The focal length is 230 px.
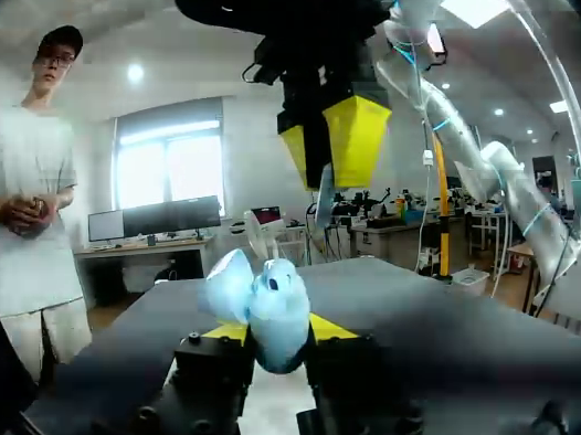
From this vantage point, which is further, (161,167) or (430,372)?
(161,167)

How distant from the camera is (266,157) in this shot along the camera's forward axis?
9.188 feet

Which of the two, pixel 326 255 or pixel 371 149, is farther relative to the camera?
pixel 326 255

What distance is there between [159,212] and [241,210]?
0.965 metres

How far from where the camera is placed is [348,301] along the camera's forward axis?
0.400 meters

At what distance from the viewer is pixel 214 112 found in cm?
264.9

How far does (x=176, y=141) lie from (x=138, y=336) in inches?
113.98

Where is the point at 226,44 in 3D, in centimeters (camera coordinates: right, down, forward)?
(-57.8, -167.2, 171.6)

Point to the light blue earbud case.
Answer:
(275, 309)

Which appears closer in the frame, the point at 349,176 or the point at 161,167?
the point at 349,176

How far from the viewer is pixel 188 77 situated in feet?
6.783

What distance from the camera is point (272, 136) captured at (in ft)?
9.247

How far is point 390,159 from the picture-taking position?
9.738 ft

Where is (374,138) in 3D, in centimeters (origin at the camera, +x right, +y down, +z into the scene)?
(3.6, -3.4, 9.1)

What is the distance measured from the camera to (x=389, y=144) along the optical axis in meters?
2.967

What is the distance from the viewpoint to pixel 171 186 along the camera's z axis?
2613mm

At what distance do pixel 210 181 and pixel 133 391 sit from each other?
275.5 cm

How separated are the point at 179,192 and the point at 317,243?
1781 millimetres
